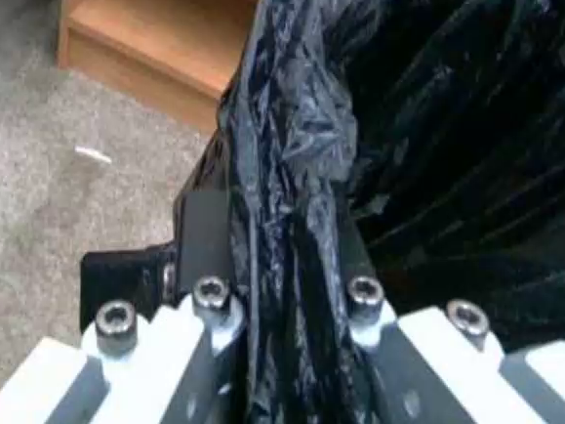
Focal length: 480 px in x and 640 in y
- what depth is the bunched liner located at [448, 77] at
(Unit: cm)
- Approximately 18.5 cm
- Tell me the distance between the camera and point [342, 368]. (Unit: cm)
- Approximately 8.8 cm
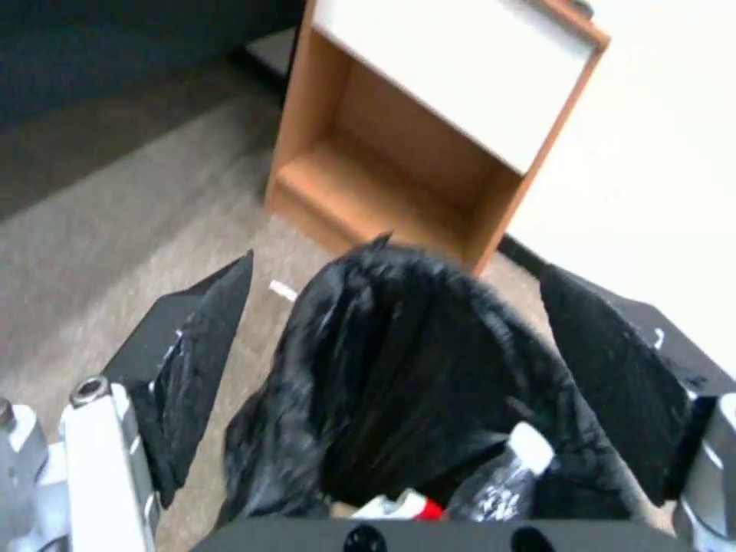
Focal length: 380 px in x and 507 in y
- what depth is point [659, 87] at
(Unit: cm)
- Approximately 78.8 cm
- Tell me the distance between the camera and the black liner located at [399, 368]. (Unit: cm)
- Approximately 34.9 cm
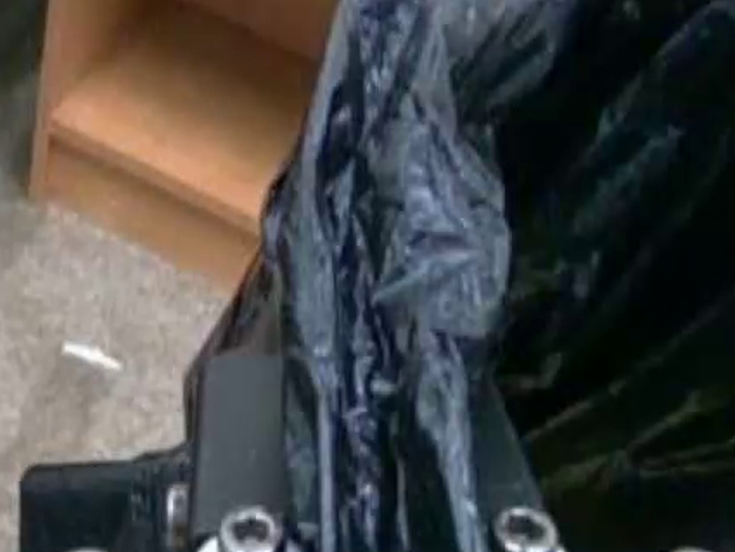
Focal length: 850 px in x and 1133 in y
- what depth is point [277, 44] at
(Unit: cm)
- Approximately 96.7 cm
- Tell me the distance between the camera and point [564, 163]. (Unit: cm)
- Approximately 18.4 cm
